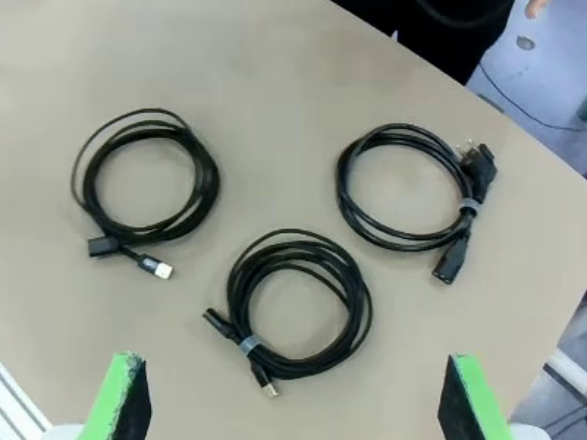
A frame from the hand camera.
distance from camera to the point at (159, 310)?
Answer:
It's 49.6 centimetres away.
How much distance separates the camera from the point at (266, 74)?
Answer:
Looks like 62.3 centimetres.
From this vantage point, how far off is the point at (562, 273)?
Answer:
I'd estimate 53.4 centimetres.
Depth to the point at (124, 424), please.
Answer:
It's roughly 11.2 centimetres from the lens.
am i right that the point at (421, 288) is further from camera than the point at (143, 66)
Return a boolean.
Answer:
false
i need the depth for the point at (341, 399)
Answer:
It's 46.9 centimetres away.
